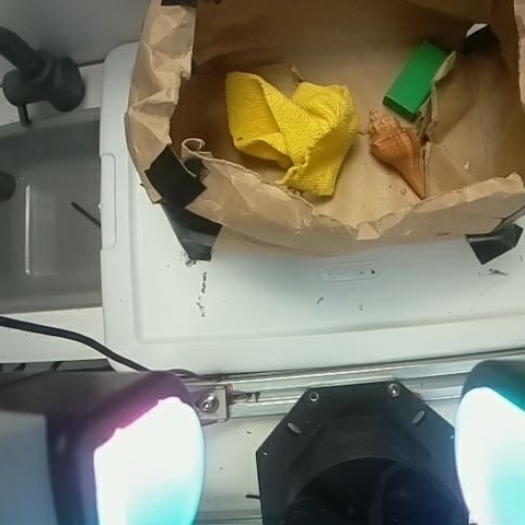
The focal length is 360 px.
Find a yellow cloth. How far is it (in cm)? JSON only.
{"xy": [306, 131], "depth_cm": 25.5}
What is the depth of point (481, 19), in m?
0.23
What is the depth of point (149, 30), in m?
0.19
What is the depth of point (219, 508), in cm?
28.2
